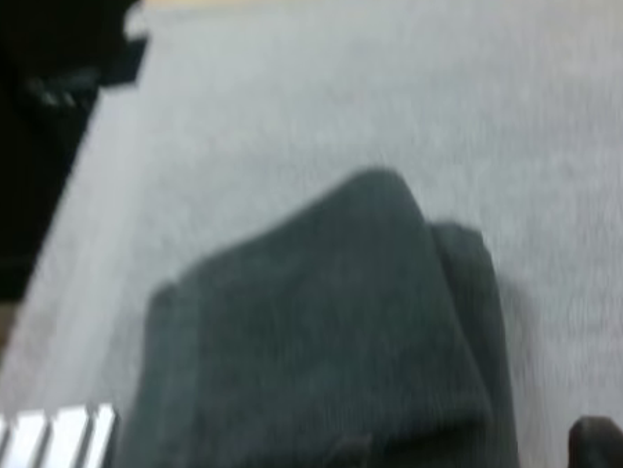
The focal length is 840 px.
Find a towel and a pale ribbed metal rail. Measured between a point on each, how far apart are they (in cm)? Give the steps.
Towel: pixel (350, 323), depth ≈ 34.5 cm
Pale ribbed metal rail: pixel (38, 465), depth ≈ 35.4 cm
Difference in the image plane ≈ 14.4 cm
Depth difference = 35.4 − 34.5 = 0.9 cm
Straight-line distance = √(difference in the image plane² + depth difference²) = √(14.4² + 0.9²) = 14.4 cm
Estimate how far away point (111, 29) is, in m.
0.65
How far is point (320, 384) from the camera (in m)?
0.33
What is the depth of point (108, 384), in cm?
39.6
